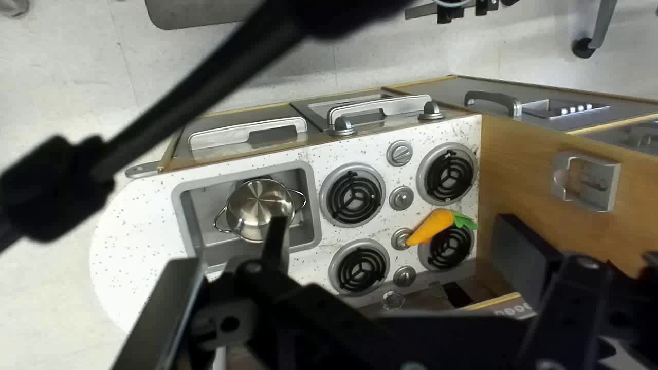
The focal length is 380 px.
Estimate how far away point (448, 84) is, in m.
1.20
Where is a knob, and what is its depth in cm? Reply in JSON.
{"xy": [401, 149], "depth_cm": 75.0}
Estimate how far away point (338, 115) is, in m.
0.84
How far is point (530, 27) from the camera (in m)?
1.38
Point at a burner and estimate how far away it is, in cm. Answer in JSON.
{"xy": [352, 186], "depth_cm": 75.0}
